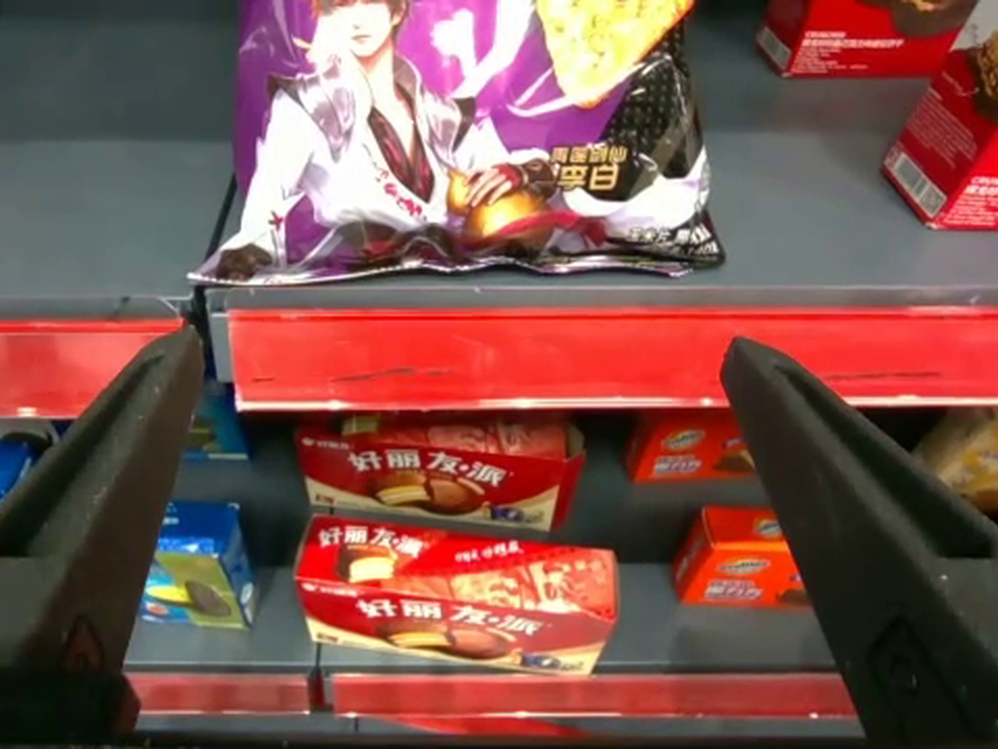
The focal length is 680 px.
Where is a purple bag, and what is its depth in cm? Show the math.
Location: (470, 127)
Endpoints: (235, 142), (701, 142)
Size in pixels = 701 - 235 = 466 px
Actual size: about 15.6 cm
Distance = focal length * actual size / size in pixels = 680 * 15.6 / 466 = 22.8 cm
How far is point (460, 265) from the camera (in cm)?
24.4
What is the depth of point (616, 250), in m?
0.242
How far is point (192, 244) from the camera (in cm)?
26.8
